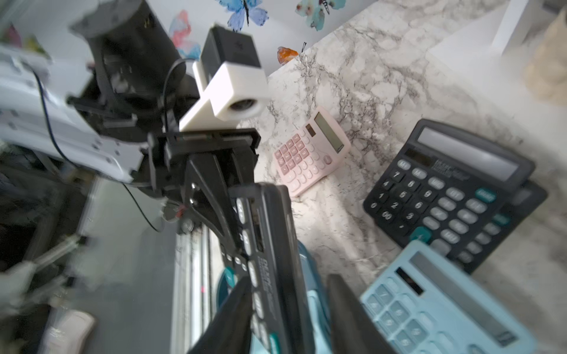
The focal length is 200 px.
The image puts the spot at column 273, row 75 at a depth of 57.1 centimeters.
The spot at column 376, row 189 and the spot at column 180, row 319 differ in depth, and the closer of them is the spot at column 376, row 189.
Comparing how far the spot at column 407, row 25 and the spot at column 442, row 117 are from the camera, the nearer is the spot at column 442, row 117.
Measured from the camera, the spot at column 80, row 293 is 55.4 centimeters away.
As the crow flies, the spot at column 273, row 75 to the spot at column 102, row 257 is 70.1 centimeters.
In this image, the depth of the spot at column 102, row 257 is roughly 57.7 centimeters.
